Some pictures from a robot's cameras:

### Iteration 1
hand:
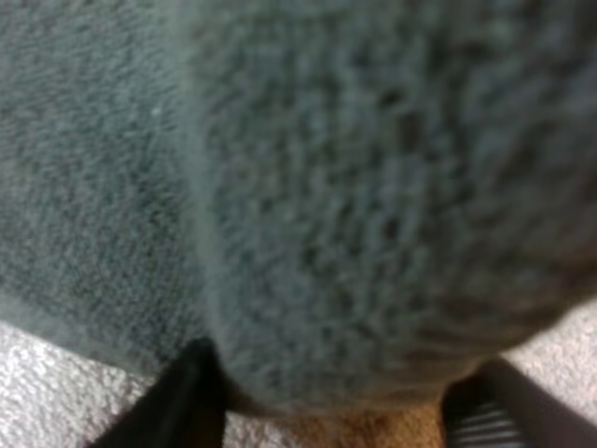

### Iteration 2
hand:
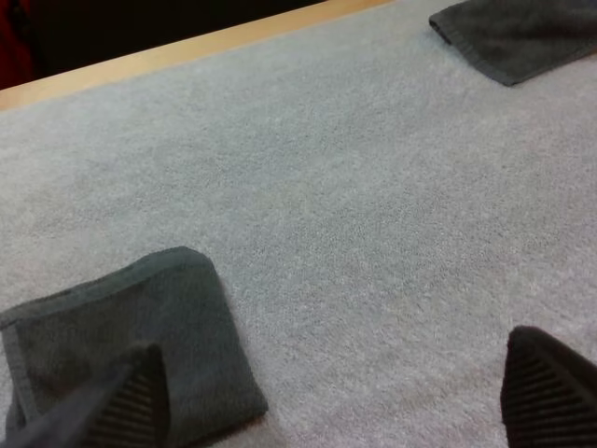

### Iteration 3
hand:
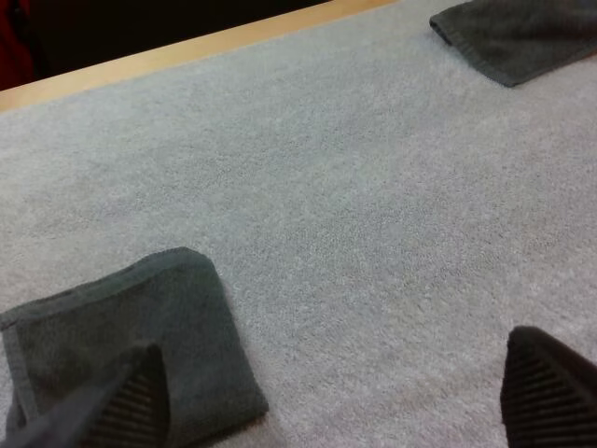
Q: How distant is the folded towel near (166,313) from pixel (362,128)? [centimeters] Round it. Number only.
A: 25
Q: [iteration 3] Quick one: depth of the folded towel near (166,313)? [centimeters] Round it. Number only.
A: 37
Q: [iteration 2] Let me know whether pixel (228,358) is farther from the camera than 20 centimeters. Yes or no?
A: Yes
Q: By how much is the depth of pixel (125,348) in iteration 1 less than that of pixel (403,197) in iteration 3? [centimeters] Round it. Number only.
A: 33
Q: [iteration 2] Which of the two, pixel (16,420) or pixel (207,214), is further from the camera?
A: pixel (207,214)
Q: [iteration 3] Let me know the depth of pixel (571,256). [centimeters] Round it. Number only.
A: 39
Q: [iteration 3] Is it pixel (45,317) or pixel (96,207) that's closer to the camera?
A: pixel (45,317)
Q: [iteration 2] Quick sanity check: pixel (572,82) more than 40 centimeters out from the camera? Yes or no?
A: Yes
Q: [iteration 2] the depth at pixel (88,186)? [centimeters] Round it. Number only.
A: 50
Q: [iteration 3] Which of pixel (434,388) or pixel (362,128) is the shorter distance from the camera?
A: pixel (434,388)
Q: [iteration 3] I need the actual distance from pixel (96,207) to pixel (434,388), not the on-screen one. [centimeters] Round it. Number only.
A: 31
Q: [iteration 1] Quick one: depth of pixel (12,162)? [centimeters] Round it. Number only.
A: 11
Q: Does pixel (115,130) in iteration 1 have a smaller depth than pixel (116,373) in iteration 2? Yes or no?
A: No
